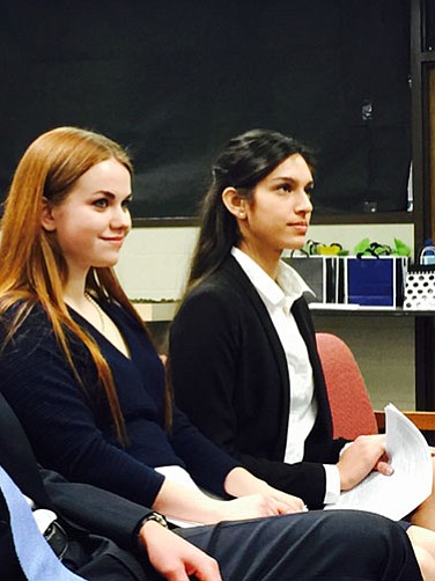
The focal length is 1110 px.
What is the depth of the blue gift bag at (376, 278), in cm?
510.2
